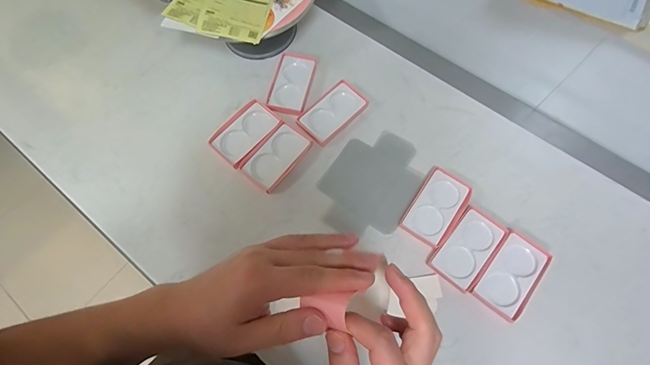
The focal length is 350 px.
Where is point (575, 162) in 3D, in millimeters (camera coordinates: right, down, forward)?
(502, -40, 699)

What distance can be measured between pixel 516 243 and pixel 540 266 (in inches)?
2.15

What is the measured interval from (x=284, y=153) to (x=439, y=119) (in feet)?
1.120

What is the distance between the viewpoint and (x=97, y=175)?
0.732 m

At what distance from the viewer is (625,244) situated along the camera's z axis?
65.1cm

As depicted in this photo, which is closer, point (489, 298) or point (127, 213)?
point (489, 298)

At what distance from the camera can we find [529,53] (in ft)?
2.295

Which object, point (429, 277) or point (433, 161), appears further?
point (433, 161)

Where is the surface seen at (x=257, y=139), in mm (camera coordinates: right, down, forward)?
(-141, -91, 731)

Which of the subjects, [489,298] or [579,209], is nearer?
[489,298]

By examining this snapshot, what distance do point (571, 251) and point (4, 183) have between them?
2.225 meters

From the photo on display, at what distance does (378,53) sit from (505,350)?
658mm

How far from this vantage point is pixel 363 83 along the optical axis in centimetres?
79.0

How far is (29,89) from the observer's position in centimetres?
80.1

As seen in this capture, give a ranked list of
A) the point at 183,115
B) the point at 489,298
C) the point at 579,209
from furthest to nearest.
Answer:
the point at 183,115, the point at 579,209, the point at 489,298

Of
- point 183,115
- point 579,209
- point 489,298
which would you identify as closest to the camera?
point 489,298

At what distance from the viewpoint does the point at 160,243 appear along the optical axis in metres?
0.667

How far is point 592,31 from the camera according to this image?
0.568 m

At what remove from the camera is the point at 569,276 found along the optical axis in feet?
2.050

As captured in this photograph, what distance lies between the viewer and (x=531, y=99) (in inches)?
30.37

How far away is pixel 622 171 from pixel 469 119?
0.333 m

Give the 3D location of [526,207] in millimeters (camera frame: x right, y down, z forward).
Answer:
(393, 49, 679)

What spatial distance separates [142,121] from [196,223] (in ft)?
0.971
